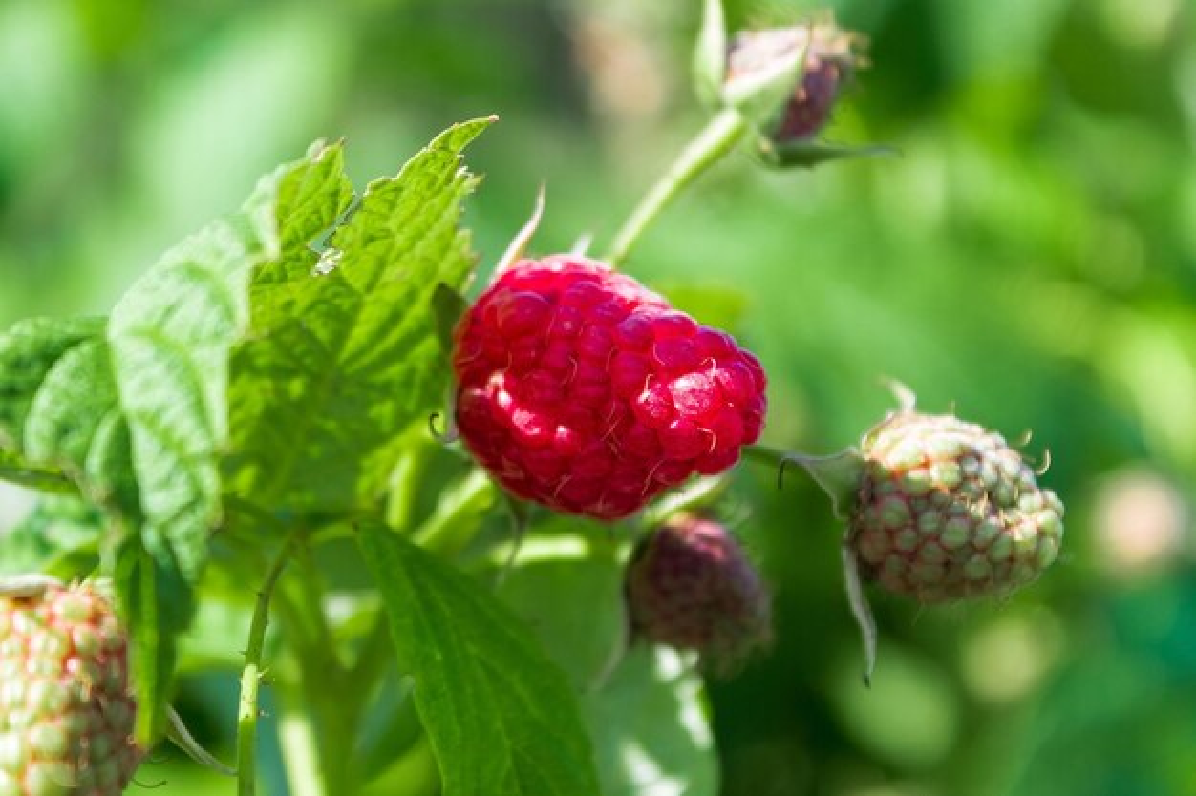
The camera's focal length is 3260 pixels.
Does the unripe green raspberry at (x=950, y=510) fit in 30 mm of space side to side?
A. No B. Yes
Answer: B. Yes
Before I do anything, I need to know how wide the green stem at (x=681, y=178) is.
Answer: 2 mm
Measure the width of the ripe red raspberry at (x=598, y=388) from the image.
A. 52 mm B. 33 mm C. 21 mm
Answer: C. 21 mm
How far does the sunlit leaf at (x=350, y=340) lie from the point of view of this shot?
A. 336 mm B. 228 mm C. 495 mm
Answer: B. 228 mm
